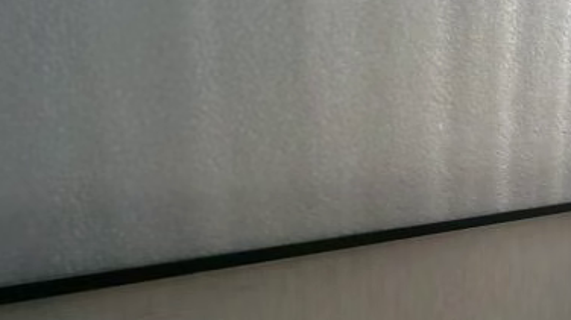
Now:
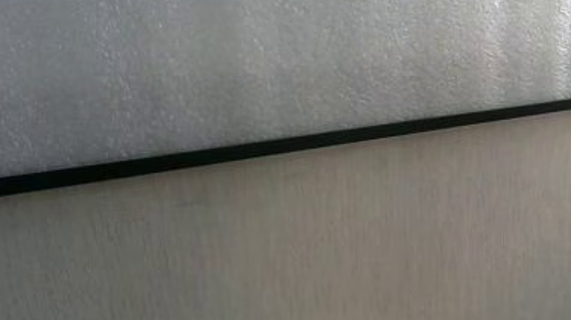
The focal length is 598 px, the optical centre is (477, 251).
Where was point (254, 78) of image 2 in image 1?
[206, 196]
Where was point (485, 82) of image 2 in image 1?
[430, 197]
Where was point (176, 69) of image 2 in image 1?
[130, 188]
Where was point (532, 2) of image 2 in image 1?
[473, 125]
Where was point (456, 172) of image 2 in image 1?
[403, 281]
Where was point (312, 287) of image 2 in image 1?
out of view
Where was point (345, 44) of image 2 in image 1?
[297, 164]
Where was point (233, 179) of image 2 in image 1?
[180, 293]
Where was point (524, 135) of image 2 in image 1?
[469, 245]
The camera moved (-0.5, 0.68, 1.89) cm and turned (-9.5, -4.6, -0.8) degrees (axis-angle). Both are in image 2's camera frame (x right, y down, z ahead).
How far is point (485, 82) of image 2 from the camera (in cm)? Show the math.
Match in image 1: (430, 197)
Lens distortion: small
Without the rotation = (430, 197) rotated by (9.5, 4.6, 0.8) degrees = (479, 95)
Parallax in y = 95 - 82 = 13 px
Pixels from centre = 95 - 251 = -156 px
Depth = (focal length · move down - pixels from centre · move ahead) / parallax = (598 · 0.68 - (-156) · 1.89) / 13 = (406.64 - (-294.84)) / 13 = 701.48 / 13 = 54.0 cm
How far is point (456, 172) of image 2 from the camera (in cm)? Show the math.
Match in image 1: (403, 281)
Lens distortion: small
Without the rotation = (403, 281) rotated by (9.5, 4.6, 0.8) degrees = (451, 181)
Parallax in y = 181 - 172 = 9 px, too small to triangulate
Depth by eye ≈ 59.3 cm
